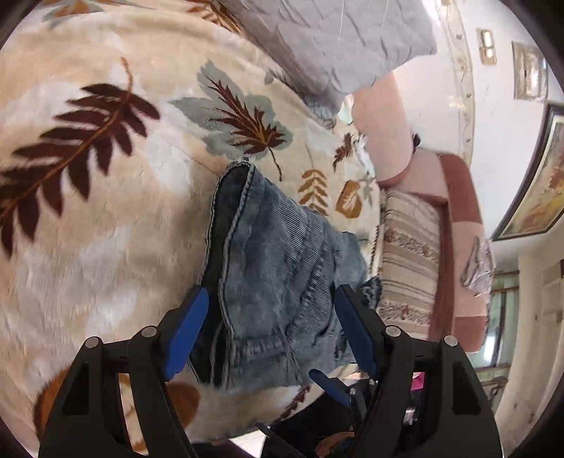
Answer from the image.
In camera coordinates, the spot at pixel x=267, y=79 has a depth of 22.0cm.
The z-distance from the camera to the spot at pixel x=375, y=327 is 7.4cm.
The spot at pixel x=391, y=282 lies at roughly 61.8cm from the camera.
